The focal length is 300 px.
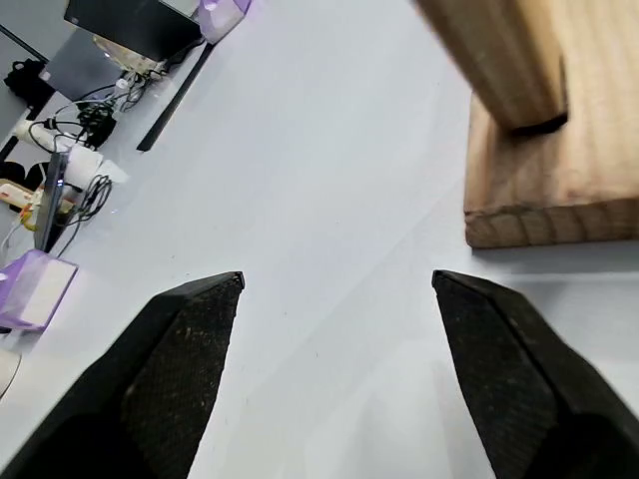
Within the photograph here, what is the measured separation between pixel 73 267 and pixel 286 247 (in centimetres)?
41.3

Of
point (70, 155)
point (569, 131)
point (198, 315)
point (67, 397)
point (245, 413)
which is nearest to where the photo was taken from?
point (67, 397)

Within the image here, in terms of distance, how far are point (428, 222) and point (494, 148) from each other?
4.4 centimetres

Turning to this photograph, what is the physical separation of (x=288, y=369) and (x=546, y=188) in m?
0.138

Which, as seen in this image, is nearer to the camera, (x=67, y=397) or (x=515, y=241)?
(x=67, y=397)

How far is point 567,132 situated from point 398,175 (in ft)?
0.275

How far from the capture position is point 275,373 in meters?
0.165

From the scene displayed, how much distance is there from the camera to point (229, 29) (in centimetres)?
57.2

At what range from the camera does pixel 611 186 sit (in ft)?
0.296

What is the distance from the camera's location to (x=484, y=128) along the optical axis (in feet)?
0.408

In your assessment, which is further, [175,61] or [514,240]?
[175,61]

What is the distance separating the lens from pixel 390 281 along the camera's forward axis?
15.0 centimetres

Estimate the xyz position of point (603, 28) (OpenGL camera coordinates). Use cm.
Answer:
(10.5, 8.8, -11.1)

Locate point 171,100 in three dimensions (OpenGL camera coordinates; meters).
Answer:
(-0.321, 0.325, -0.620)

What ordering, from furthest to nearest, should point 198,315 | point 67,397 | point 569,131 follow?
point 569,131 > point 198,315 > point 67,397

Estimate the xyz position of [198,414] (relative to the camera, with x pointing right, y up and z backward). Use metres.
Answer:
(-0.031, -0.037, -0.072)

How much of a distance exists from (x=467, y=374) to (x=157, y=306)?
76 millimetres

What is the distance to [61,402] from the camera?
0.050 metres

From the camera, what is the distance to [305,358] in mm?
158

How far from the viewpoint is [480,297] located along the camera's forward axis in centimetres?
7.0

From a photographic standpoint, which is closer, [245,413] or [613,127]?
[613,127]

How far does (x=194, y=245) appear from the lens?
0.928 feet

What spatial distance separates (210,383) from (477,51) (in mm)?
118
